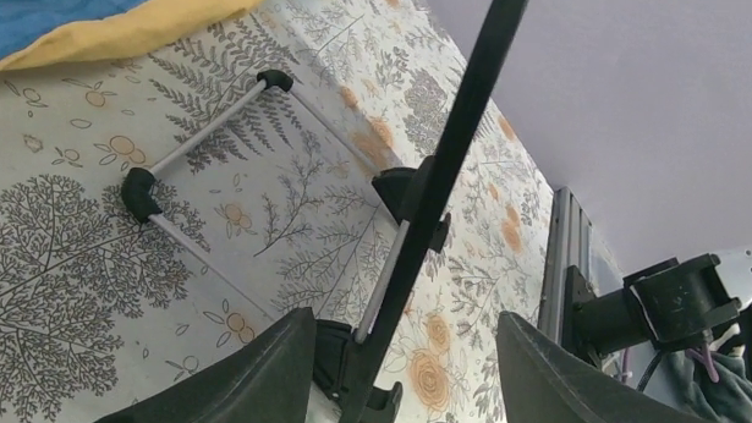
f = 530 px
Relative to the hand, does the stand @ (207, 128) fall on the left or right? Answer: left
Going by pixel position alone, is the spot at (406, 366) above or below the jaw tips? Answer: below
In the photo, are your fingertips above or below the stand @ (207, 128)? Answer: below
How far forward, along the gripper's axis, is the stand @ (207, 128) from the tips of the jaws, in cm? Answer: 14.6 centimeters
